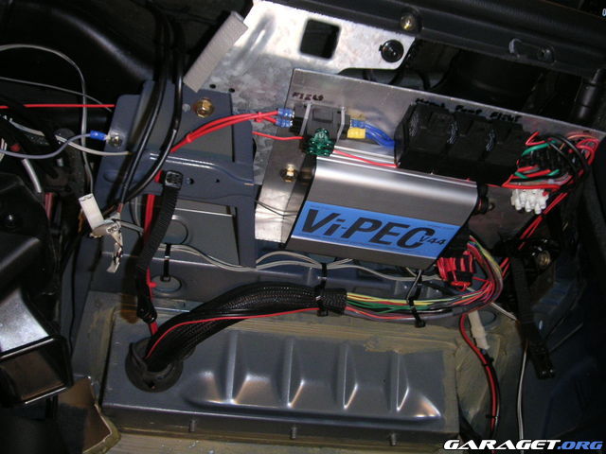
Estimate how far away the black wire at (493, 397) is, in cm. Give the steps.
Edge pixels: (485, 351), (494, 433)
Actual size ~ 7.5 cm
Apparent size = sqrt((494 - 485)**2 + (433 - 351)**2) = 82 px
Focal length ~ 660 px
Depth = focal length * actual size / apparent size = 660 * 7.5 / 82 = 60.4 cm
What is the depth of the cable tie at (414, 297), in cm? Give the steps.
Edge pixels: (416, 271), (419, 328)
Actual size ~ 5.1 cm
Apparent size = sqrt((419 - 416)**2 + (328 - 271)**2) = 57 px
Depth = focal length * actual size / apparent size = 660 * 5.1 / 57 = 59.1 cm
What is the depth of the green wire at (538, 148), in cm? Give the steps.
Edge pixels: (521, 155), (551, 144)
Actual size ~ 2.3 cm
Apparent size = sqrt((551 - 521)**2 + (155 - 144)**2) = 32 px
Depth = focal length * actual size / apparent size = 660 * 2.3 / 32 = 47.4 cm
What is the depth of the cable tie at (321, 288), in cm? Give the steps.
Edge pixels: (322, 262), (322, 316)
Actual size ~ 5.0 cm
Apparent size = 316 - 262 = 54 px
Depth = focal length * actual size / apparent size = 660 * 5.0 / 54 = 61.1 cm
